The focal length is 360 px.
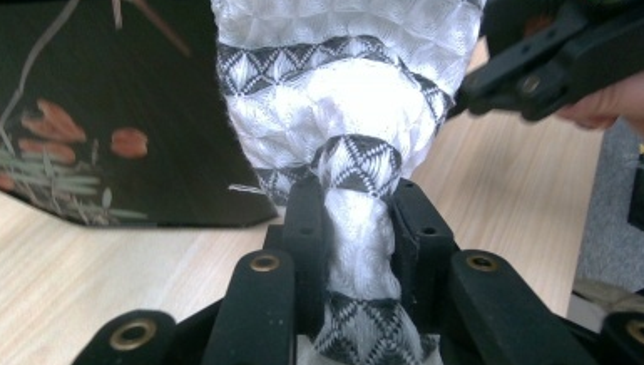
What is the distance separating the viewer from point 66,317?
19.6cm

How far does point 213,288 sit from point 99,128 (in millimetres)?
110

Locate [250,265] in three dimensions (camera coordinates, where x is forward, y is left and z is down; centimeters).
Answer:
(6.5, 1.3, 1.5)

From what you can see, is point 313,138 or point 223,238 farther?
point 223,238

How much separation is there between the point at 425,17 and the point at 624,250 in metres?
1.233

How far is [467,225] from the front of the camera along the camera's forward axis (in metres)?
0.259

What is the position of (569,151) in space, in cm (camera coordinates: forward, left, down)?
(30.5, -20.7, -2.6)

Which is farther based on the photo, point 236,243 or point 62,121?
point 236,243

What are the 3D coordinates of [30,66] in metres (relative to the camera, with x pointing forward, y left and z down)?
(0.127, 0.104, -0.042)

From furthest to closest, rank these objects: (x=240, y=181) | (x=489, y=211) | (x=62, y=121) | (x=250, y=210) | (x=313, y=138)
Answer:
(x=489, y=211) > (x=250, y=210) > (x=240, y=181) > (x=62, y=121) > (x=313, y=138)

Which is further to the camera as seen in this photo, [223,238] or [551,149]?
[551,149]

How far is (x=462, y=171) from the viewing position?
280 millimetres

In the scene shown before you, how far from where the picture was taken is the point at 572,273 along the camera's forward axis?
25.5cm

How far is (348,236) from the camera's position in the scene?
0.074 meters

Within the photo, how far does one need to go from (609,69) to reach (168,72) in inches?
6.56

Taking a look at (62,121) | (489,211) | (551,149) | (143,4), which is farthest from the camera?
(551,149)

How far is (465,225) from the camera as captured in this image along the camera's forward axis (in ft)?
0.850

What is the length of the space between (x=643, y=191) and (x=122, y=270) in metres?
1.352

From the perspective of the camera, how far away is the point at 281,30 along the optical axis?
0.266 ft

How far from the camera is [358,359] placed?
7.1 cm

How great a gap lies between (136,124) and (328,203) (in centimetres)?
11.6

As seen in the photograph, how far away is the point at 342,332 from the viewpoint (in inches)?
2.79

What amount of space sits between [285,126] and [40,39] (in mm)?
100
